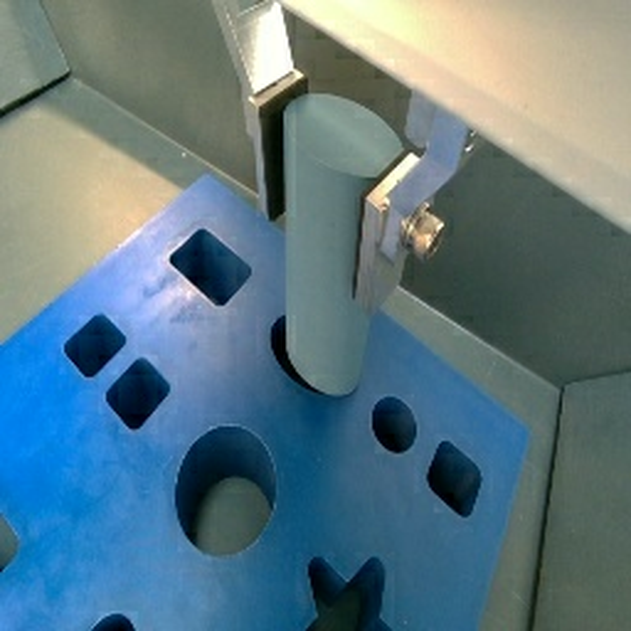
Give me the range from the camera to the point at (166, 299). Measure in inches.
8.3 in
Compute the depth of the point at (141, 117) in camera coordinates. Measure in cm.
36.2 cm
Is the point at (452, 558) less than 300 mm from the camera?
yes
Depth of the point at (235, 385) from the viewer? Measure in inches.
7.5 in
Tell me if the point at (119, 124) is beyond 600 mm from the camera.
no
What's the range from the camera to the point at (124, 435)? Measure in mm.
173 mm
